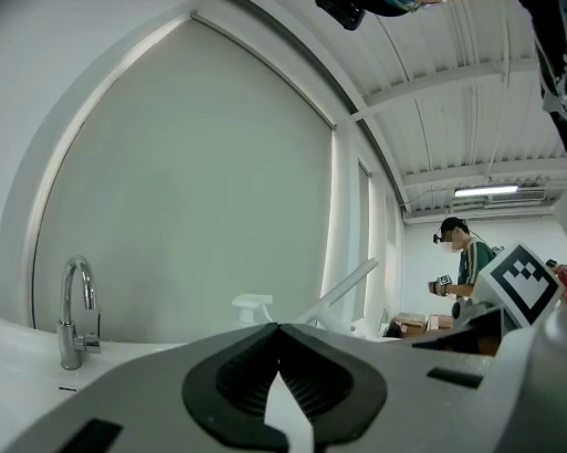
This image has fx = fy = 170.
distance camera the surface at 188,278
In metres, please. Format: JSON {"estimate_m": 0.589}
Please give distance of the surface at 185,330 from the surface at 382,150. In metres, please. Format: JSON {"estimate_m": 2.625}
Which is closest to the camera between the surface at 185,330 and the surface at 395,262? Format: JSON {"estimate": "surface at 185,330"}
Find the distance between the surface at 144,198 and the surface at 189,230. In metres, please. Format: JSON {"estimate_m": 0.211}
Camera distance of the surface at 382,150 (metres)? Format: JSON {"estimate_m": 1.943}
